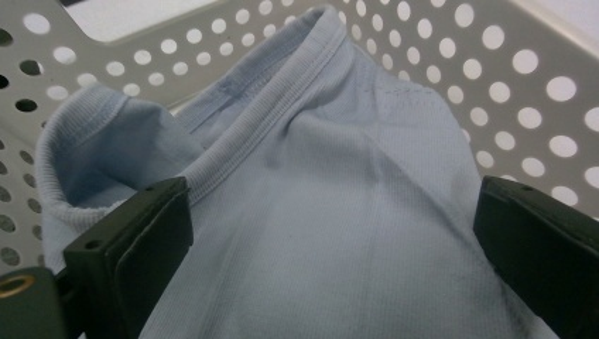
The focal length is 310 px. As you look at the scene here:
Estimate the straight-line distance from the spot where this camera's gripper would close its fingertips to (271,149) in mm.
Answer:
26

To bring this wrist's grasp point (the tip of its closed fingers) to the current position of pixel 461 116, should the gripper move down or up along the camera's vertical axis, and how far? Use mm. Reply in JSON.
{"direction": "up", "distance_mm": 33}

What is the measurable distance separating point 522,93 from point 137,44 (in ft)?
0.574

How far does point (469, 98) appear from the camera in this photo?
0.136 m

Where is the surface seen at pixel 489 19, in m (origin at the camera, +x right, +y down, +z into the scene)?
(0.071, -0.056, 0.113)

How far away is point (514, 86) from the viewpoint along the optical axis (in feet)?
0.381

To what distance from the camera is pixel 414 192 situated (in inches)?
3.73

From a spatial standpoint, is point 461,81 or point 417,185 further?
point 461,81

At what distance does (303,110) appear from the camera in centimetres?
12.0

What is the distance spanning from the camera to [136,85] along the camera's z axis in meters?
0.170

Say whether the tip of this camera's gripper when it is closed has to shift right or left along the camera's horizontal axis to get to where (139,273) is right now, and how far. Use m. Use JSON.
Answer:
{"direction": "left", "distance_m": 0.044}

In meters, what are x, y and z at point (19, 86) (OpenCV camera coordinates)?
(-0.130, -0.038, 0.141)

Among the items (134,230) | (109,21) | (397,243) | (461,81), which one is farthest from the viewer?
(109,21)

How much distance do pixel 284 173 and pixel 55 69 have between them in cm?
12.4

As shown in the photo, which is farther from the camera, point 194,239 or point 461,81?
point 461,81

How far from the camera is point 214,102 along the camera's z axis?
149mm

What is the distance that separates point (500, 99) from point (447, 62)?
0.095 ft

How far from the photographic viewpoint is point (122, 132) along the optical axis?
10.9cm

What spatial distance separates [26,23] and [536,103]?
0.204m

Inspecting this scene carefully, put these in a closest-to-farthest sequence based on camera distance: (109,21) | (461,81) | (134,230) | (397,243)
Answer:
(134,230), (397,243), (461,81), (109,21)

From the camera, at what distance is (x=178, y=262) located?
0.085m

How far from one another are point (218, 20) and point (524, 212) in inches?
6.49

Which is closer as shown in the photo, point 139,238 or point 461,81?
point 139,238

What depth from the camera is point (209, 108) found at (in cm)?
14.9

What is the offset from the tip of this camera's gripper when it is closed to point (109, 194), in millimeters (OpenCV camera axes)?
(-82, 2, 3)

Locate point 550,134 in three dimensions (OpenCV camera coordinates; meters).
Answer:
(0.093, -0.013, 0.112)
